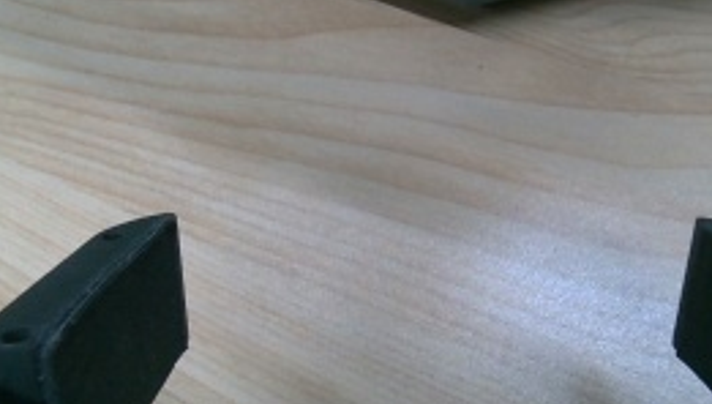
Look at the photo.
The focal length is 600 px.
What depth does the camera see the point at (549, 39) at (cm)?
13.6cm
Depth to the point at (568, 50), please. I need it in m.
0.133m
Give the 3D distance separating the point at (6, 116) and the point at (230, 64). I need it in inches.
2.1in
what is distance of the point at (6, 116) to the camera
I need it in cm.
14.1cm
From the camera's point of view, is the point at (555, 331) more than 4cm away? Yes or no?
Yes
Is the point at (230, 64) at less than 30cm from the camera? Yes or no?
Yes
